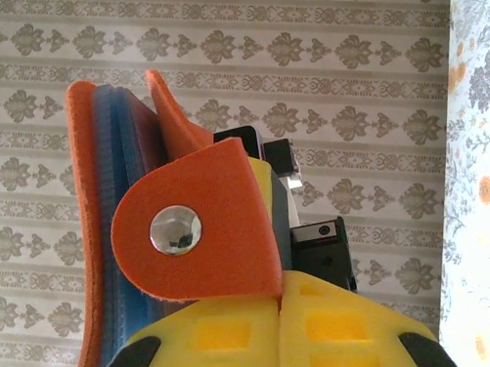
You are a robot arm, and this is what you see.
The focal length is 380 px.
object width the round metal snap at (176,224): 1.1 centimetres
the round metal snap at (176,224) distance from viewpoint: 8.1 centimetres
